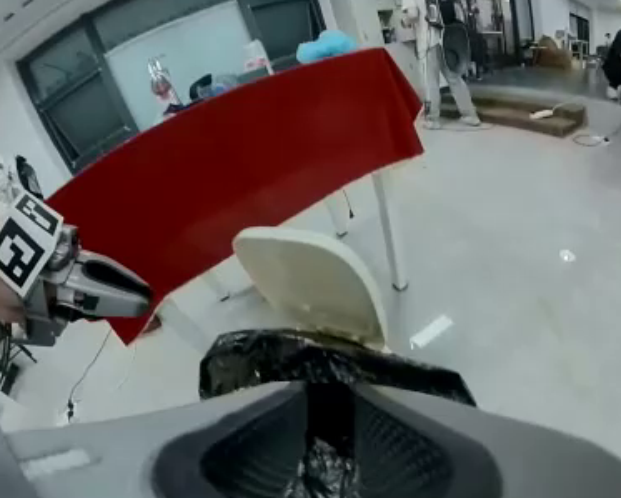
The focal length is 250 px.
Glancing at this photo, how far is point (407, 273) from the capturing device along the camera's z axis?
0.987m

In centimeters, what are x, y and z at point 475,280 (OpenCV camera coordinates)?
(62.7, 11.6, 83.9)

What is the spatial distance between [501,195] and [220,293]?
1627mm

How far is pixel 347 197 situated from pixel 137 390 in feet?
5.361

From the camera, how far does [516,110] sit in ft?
6.470

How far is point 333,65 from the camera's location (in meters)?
0.457

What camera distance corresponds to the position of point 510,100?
2107mm

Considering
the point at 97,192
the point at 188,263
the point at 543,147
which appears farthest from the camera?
the point at 543,147

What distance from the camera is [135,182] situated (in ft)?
1.386

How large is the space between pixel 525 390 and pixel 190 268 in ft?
3.044

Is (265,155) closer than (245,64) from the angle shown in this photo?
Yes

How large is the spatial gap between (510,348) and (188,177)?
0.960m

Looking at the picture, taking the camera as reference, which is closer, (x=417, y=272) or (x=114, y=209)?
(x=114, y=209)

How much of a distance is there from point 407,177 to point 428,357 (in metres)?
1.325

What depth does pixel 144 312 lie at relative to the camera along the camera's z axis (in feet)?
0.891

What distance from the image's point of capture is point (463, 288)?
831 mm

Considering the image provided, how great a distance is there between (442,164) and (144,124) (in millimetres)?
3193

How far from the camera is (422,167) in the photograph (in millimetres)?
1730

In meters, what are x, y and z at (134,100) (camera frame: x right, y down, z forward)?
(-2.060, -1.731, 2.396)

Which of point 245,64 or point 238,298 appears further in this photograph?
point 245,64

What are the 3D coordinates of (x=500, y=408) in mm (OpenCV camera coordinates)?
(502, 424, 488)

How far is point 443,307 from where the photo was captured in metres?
0.804

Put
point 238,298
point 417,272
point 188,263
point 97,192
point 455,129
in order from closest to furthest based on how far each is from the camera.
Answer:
point 97,192 → point 188,263 → point 417,272 → point 238,298 → point 455,129
